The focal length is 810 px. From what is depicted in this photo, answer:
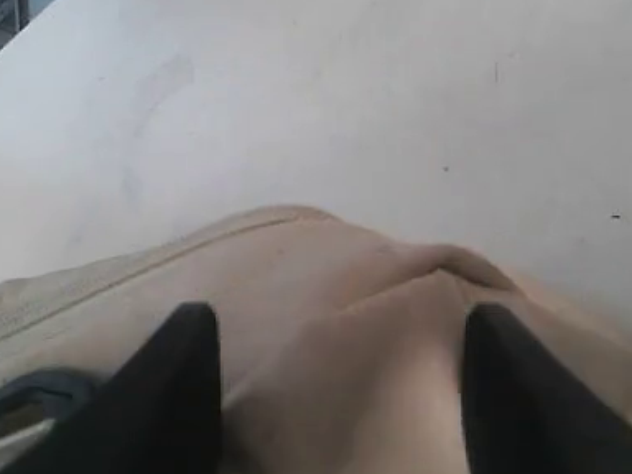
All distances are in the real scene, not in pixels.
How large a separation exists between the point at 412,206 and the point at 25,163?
350 millimetres

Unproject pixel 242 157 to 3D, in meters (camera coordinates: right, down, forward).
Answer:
(-0.039, -0.043, 0.432)

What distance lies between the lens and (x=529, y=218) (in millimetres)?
313

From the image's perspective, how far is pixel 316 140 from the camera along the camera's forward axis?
1.308 feet

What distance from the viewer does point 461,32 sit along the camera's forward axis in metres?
0.35

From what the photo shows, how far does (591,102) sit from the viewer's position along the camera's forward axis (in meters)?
0.31

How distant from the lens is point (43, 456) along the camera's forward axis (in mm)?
82

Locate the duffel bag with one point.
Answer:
(349, 283)

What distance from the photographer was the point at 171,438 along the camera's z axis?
0.09 meters

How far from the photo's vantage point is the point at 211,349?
112 mm

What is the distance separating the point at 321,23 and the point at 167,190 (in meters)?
0.14

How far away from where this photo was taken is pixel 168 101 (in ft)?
1.60

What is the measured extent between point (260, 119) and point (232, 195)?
43 mm

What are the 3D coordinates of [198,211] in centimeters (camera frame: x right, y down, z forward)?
(-6.5, -1.4, 44.7)

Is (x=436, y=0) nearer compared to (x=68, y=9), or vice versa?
(x=436, y=0)

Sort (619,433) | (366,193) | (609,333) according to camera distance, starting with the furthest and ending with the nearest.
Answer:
(366,193)
(609,333)
(619,433)

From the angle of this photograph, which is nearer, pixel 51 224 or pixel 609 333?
pixel 609 333

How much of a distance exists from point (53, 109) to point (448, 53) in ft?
1.11
